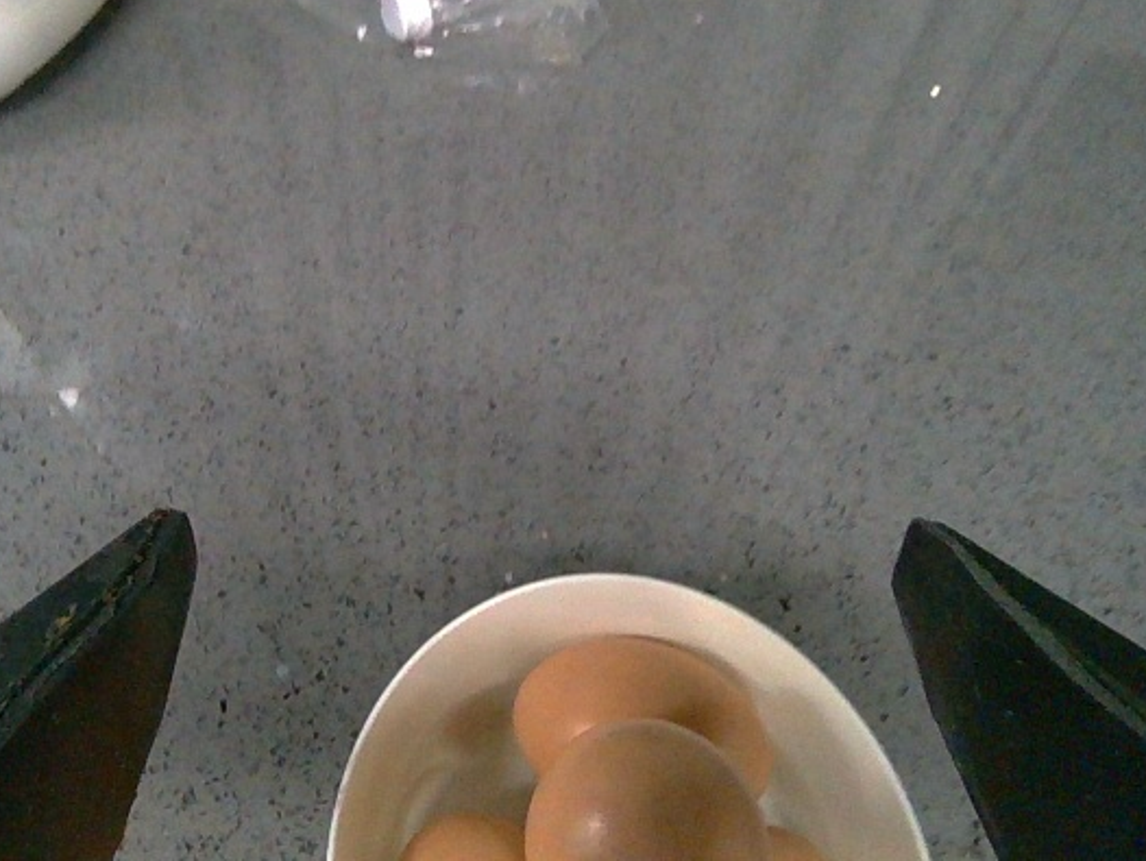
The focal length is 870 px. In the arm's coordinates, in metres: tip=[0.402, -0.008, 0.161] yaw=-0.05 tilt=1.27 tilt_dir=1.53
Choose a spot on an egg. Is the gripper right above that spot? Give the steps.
Egg: at (598, 681)
Spot straight below the gripper: (508, 812)
Gap right in the image ≈ 0.020 m
Gap up in the image ≈ 0.025 m
Image right, in the arm's axes = (cos(yaw), sin(yaw)) = (cos(-0.05), sin(-0.05)) = (0.999, -0.050)
Image up, in the arm's axes = (-sin(yaw), cos(yaw)) = (0.050, 0.999)
Move = gap right · image right + gap up · image up = 0.020 · (0.999, -0.050) + 0.025 · (0.050, 0.999) = (0.021, 0.024) m
New position = tip + move = (0.402, -0.008) + (0.021, 0.024) = (0.423, 0.016) m
Distance to move = √(0.021² + 0.024²) = 0.032 m
Lined up (within 0.02 m)? 0.032 ≥ 0.02, so no
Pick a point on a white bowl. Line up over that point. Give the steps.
White bowl: at (439, 753)
Spot straight below the gripper: (508, 812)
Gap right in the image ≈ -0.016 m
Gap up in the image ≈ 0.014 m
Image right, in the arm's axes = (cos(yaw), sin(yaw)) = (cos(-0.05), sin(-0.05)) = (0.999, -0.050)
Image up, in the arm's axes = (-sin(yaw), cos(yaw)) = (0.050, 0.999)
Move = gap right · image right + gap up · image up = -0.016 · (0.999, -0.050) + 0.014 · (0.050, 0.999) = (-0.015, 0.015) m
New position = tip + move = (0.402, -0.008) + (-0.015, 0.015) = (0.387, 0.007) m
Distance to move = √((-0.015)² + 0.015²) = 0.021 m
Lined up already (within 0.02 m)? 0.021 ≥ 0.02, so no
